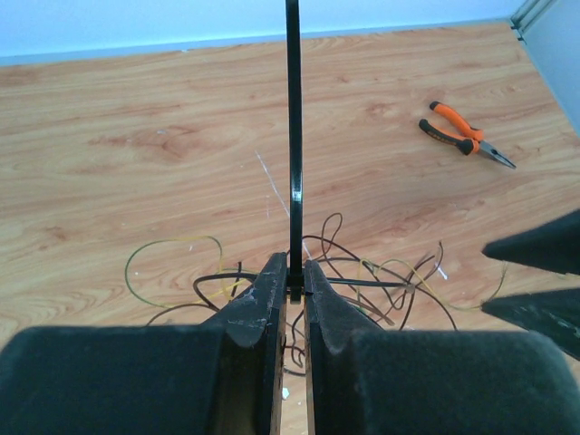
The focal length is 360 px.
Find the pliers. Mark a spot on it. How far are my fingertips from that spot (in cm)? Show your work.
Where the fingertips would meet: at (293, 264), depth ~ 14.9 cm
Pliers: at (469, 144), depth ~ 53.0 cm
Forward = object depth - fingertip depth = 53.0 - 14.9 = 38.1 cm
Right of the fingertips ~ 26.3 cm
Down from the fingertips ~ -13.3 cm
Distance = sqrt(forward**2 + right**2 + down**2) = sqrt(38.1**2 + 26.3**2 + (-13.3)**2) = 48.2 cm
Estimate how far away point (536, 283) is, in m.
0.49
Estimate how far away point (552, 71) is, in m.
0.70
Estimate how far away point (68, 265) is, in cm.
38.1
